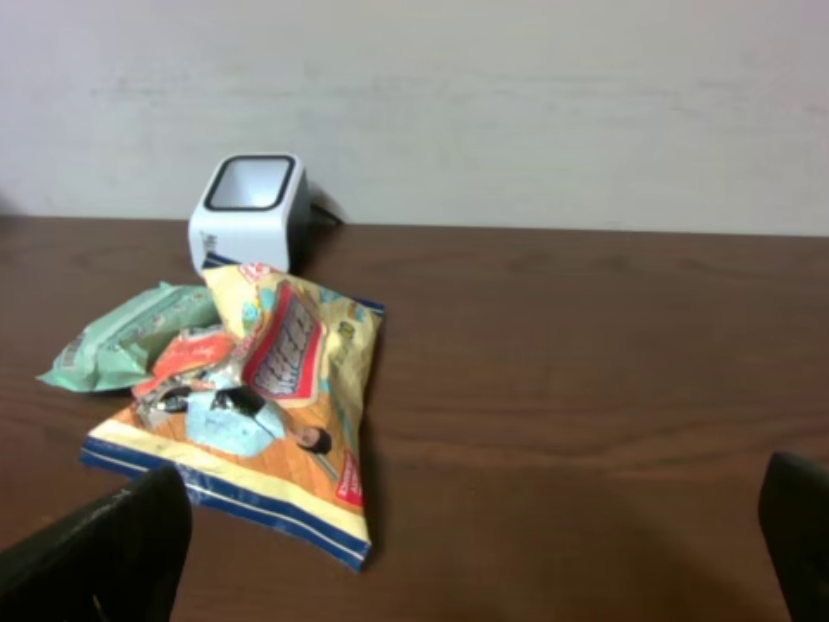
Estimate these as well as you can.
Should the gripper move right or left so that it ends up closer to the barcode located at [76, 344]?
left
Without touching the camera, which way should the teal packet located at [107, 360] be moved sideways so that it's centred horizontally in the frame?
right
